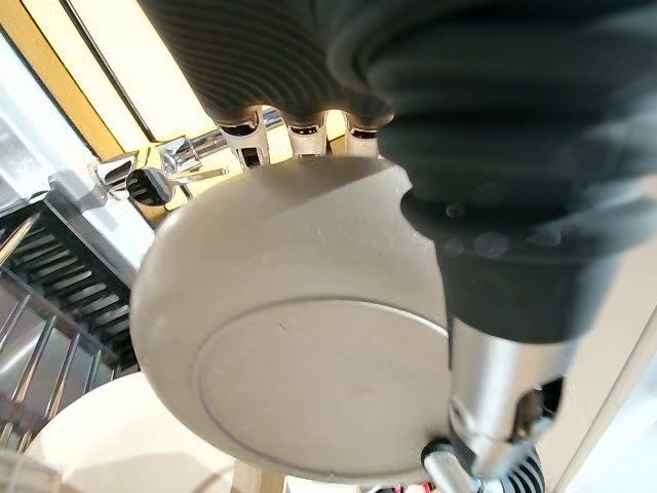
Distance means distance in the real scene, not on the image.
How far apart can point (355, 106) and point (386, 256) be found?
0.042 metres

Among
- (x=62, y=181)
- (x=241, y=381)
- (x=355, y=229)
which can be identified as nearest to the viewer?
(x=355, y=229)

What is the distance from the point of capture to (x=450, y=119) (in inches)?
2.00

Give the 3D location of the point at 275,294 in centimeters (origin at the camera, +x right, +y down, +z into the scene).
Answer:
(-1.9, 0.9, 10.4)

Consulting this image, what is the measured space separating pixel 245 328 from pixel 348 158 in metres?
0.067

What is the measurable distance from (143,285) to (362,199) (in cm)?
8.6

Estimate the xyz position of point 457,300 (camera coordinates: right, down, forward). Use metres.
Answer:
(0.025, 0.007, 0.067)

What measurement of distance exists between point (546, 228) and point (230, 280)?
0.286 ft

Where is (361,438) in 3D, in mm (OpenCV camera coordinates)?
(13, 83, 155)

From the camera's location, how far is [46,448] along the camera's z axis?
263mm

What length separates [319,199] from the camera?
0.098 meters

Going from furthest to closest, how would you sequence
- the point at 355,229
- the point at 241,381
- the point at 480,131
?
1. the point at 241,381
2. the point at 355,229
3. the point at 480,131

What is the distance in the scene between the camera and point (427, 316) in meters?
0.105

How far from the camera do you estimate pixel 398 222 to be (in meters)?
0.097

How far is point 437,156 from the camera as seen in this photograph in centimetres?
5.4

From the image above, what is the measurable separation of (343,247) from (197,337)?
0.064 metres

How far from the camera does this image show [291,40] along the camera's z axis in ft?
0.207

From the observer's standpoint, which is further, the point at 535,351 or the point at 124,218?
the point at 124,218

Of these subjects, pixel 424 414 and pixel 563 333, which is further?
pixel 424 414

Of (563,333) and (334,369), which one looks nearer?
(563,333)

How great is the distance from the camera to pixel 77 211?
38.0 cm

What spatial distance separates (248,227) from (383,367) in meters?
0.072

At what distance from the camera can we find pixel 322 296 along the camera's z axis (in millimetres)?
103
